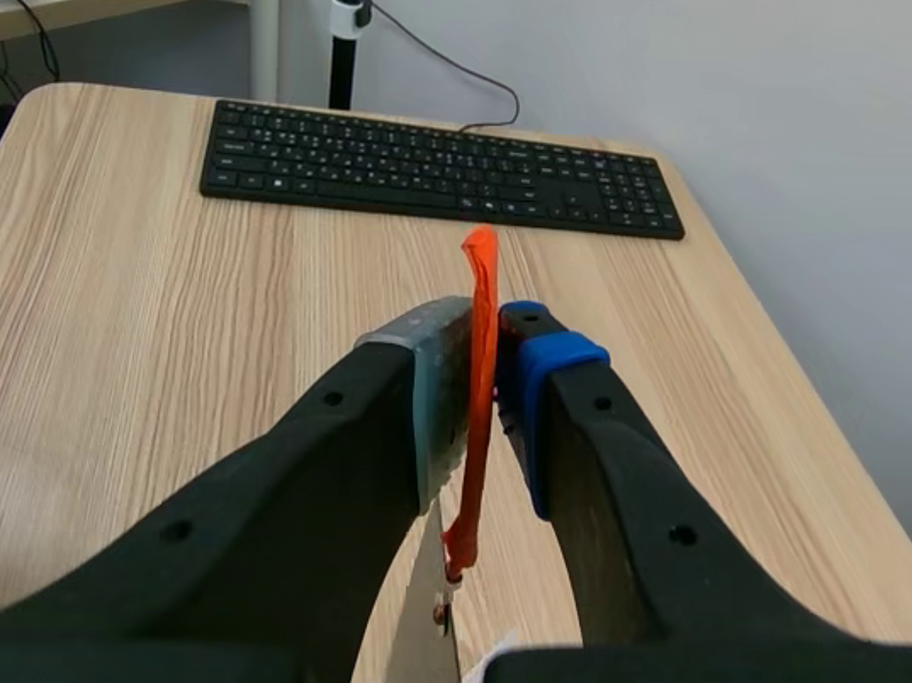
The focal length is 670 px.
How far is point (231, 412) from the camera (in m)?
0.379
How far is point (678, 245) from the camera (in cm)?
62.0
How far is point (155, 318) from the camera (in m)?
0.407
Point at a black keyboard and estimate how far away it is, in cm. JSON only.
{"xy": [267, 153], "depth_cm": 52.0}
